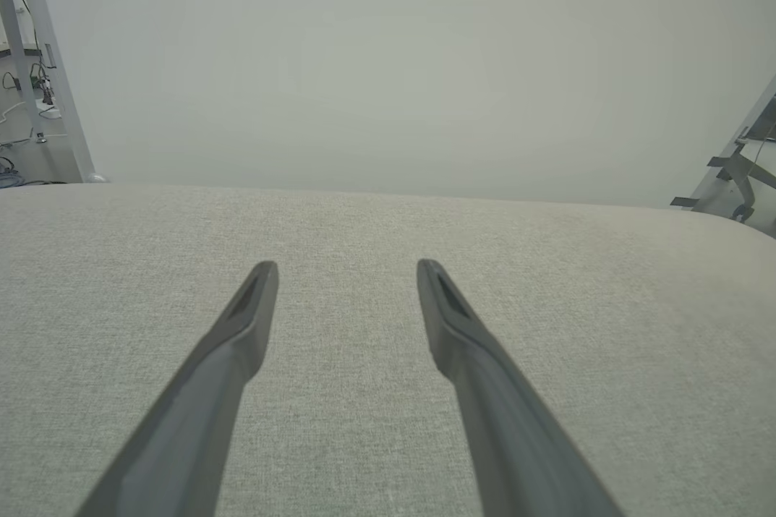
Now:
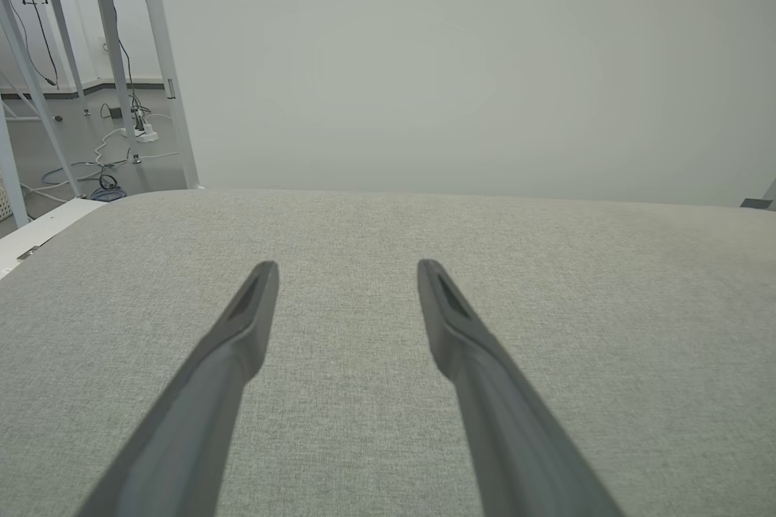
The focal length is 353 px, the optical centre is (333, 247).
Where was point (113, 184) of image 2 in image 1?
[9, 168]
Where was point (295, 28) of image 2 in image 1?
out of view
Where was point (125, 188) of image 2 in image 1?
[24, 172]
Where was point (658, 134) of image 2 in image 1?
[595, 132]
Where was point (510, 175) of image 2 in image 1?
[448, 171]
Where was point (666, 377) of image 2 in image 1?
[619, 447]
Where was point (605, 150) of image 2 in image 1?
[543, 148]
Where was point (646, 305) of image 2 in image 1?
[592, 344]
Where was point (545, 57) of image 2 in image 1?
[486, 44]
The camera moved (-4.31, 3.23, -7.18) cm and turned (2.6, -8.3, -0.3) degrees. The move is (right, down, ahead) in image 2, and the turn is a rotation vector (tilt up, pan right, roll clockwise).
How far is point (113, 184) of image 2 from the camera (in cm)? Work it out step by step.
Match in image 1: (9, 168)
Lens distortion: too large to triangulate
Depth ≈ 135.1 cm
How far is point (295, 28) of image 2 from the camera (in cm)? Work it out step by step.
Match in image 1: out of view, so can't triangulate
Depth ≈ 57.4 cm
